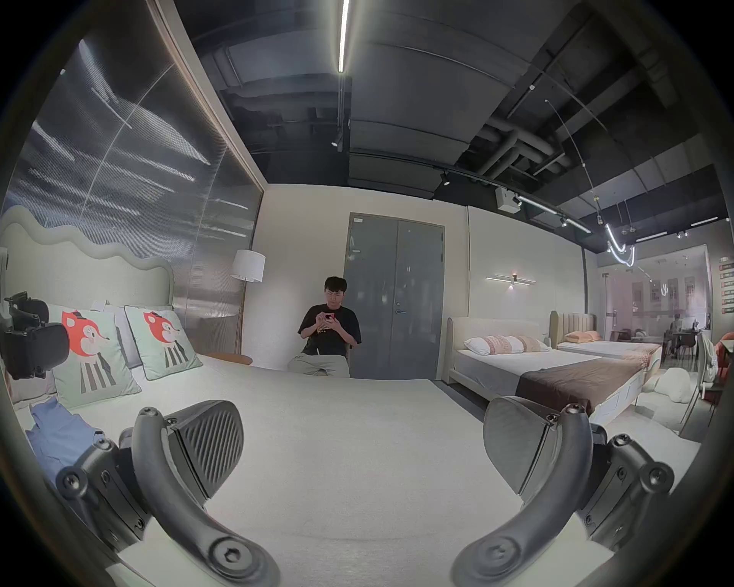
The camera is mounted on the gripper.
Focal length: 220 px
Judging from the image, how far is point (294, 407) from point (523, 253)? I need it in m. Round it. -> approx 4.1 m
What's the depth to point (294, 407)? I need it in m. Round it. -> Roughly 0.8 m from the viewpoint.
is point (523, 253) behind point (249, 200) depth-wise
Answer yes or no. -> Yes
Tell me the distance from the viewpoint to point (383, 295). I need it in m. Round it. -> That's 3.0 m.
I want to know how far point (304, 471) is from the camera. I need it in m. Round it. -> Maybe 0.4 m.
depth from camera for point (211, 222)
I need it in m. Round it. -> Point (211, 222) sits about 1.8 m away.
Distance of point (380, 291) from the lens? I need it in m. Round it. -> Roughly 3.0 m from the viewpoint.
